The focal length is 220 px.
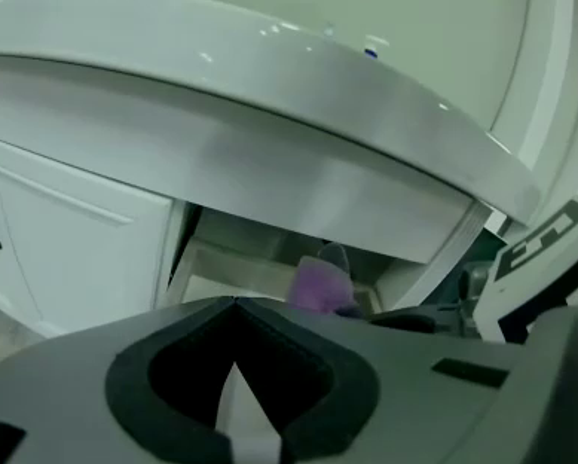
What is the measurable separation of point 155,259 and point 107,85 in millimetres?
171

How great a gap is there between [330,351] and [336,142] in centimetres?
13.9

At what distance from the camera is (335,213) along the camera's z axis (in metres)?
0.199

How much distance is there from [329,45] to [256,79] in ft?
0.140

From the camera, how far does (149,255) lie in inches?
7.96

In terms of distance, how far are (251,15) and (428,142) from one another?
129mm

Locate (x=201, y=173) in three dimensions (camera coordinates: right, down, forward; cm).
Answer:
(-6.7, -4.5, 15.9)

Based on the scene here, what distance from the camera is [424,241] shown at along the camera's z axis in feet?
0.767

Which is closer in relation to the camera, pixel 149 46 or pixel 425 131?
pixel 149 46

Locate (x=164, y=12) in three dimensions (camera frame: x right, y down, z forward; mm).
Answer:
(-57, -109, 67)

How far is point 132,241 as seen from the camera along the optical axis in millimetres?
190

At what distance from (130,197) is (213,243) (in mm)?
115

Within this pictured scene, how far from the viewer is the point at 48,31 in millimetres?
49

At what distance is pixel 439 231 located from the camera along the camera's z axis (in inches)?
8.93

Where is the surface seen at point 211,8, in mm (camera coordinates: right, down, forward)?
(-32, -109, 72)

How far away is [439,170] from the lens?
0.478 feet

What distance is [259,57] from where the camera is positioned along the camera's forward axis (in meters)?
0.091

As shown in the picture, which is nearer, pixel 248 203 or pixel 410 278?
pixel 248 203

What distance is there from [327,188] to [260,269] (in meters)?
0.137

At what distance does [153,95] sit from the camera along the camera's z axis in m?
0.118

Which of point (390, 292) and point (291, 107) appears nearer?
point (291, 107)

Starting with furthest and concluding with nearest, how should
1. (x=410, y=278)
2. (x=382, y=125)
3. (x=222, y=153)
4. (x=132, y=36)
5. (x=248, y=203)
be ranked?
(x=410, y=278) → (x=248, y=203) → (x=222, y=153) → (x=382, y=125) → (x=132, y=36)

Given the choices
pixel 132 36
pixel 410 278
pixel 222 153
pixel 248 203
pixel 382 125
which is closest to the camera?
pixel 132 36
